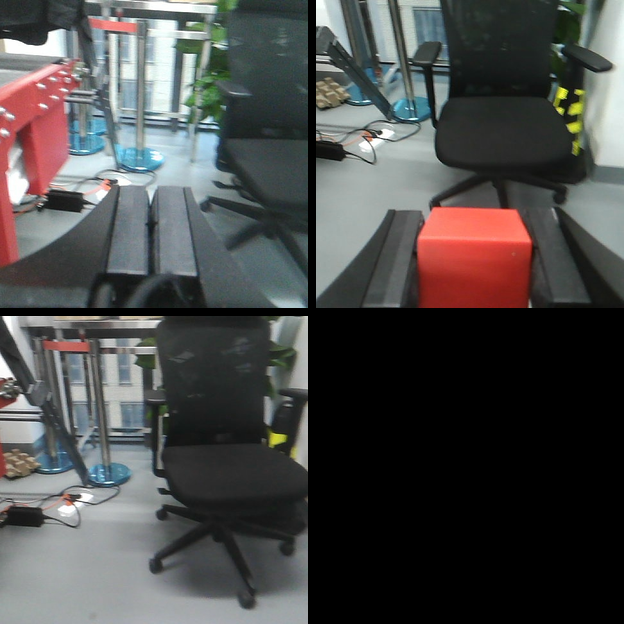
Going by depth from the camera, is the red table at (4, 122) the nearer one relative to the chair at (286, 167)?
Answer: yes
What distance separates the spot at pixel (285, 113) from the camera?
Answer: In camera coordinates, the spot at pixel (285, 113) has a depth of 146.2 cm.
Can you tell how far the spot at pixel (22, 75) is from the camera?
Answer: Judging by eye, the spot at pixel (22, 75) is 84.8 cm from the camera.
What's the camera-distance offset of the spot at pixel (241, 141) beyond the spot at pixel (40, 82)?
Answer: Depth-wise, the spot at pixel (241, 141) exceeds the spot at pixel (40, 82) by 54.7 cm.
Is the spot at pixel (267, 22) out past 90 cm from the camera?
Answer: yes
